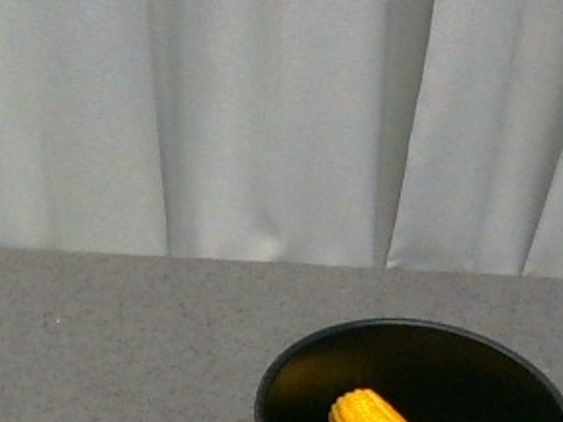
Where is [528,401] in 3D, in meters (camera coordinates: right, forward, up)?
(0.142, 0.432, -0.109)

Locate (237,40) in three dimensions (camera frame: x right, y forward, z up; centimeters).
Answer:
(-3.3, 63.2, 13.0)

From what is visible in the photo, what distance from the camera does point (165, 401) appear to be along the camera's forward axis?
53.1 centimetres

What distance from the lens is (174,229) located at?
0.716 metres

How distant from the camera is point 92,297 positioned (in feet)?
2.125

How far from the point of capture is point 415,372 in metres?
0.480

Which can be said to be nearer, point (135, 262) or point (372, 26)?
point (372, 26)

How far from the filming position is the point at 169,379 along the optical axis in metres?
0.551

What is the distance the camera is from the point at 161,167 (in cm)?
68.0

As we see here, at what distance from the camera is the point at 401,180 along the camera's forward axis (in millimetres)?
674

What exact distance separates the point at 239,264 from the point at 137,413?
0.702 feet

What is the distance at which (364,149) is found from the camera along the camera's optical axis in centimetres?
65.1

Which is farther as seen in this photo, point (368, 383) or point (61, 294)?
point (61, 294)

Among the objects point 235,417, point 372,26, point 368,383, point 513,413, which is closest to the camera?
point 513,413

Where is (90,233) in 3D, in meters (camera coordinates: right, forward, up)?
(-0.169, 0.707, -0.021)

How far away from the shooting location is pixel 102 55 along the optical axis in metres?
0.634

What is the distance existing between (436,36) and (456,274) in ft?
0.722

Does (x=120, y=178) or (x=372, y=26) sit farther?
(x=120, y=178)

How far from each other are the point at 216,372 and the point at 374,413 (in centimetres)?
15.1

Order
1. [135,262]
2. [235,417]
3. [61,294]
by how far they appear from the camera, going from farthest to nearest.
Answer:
[135,262], [61,294], [235,417]

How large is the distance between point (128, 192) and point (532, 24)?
1.171 feet

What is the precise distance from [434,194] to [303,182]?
0.366 ft

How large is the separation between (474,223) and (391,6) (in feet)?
0.652
